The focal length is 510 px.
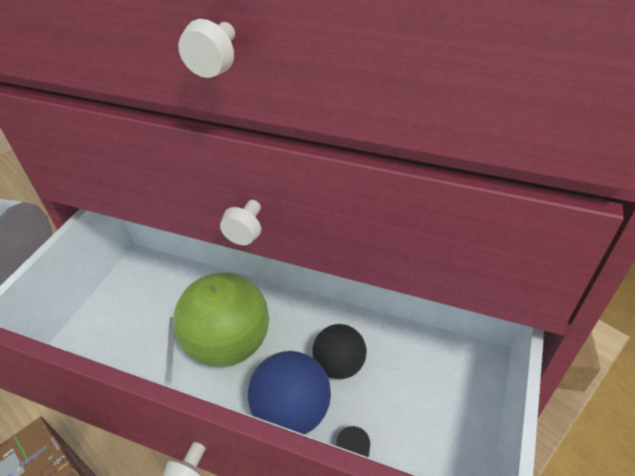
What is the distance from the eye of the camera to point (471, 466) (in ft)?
1.30

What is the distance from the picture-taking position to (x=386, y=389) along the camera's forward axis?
444 mm

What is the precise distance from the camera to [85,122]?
36.0cm

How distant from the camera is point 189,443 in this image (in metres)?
0.37

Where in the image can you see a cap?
(354,440)

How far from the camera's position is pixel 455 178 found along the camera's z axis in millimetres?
287

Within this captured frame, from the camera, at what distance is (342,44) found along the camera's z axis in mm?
250

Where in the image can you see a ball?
(340, 351)

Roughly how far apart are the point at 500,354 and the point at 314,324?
17.4 cm

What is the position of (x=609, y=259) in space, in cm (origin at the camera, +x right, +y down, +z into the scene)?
(16.9, 1.2, 29.5)

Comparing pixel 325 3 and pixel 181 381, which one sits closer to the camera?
pixel 325 3

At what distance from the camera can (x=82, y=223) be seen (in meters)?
0.49

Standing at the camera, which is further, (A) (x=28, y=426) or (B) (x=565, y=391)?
(B) (x=565, y=391)

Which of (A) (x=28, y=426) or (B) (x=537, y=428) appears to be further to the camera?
(B) (x=537, y=428)

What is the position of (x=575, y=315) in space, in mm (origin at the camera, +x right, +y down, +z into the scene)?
(171, 51, 338)

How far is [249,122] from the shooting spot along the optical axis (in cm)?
32.2

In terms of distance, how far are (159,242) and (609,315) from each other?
1557 mm

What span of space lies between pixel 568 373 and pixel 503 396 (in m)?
0.17

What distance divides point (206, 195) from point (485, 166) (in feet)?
0.63
